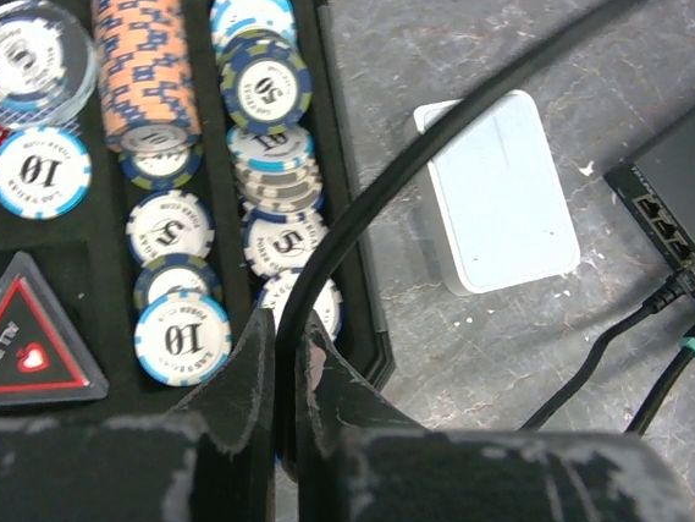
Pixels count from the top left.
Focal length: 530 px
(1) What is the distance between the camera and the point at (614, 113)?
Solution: 33.7 cm
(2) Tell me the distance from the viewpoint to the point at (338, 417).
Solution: 7.7 cm
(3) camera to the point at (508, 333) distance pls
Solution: 30.2 cm
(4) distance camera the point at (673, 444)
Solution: 31.3 cm
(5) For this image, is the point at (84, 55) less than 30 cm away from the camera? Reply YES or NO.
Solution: YES
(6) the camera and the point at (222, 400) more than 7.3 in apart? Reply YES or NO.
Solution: NO
